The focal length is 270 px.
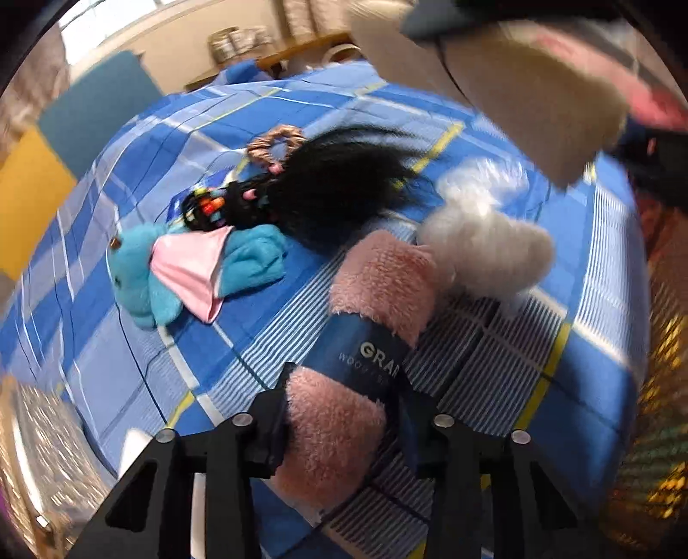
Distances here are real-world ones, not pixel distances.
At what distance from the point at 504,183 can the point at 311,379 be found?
0.209m

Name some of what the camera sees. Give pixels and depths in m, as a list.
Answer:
- turquoise plush toy (142, 275): 0.144 m
- fuzzy pink roll (379, 280): 0.104 m
- glossy black hairpiece (336, 189): 0.150 m
- fluffy white plush (486, 254): 0.102 m
- pleated tan scrunchie (275, 144): 0.219 m

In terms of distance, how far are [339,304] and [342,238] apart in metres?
0.081

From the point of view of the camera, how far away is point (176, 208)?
19.5 centimetres

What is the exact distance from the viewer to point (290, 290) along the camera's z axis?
165 millimetres

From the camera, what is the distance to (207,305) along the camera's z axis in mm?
157

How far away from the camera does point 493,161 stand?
7.39 inches

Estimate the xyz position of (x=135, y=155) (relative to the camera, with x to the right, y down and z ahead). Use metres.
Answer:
(-0.345, -0.243, 0.290)

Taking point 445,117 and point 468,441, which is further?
point 445,117

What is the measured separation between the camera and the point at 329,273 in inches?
6.51

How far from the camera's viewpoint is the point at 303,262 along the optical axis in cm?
17.3

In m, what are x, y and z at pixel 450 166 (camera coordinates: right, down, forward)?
(0.094, -0.115, 0.192)

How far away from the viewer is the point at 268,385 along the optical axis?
14.1cm

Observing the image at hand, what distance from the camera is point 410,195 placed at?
18.2 centimetres

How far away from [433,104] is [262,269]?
295 millimetres

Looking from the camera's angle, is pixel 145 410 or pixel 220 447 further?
pixel 145 410

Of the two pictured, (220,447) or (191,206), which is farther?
(191,206)

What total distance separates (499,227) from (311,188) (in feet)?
0.349
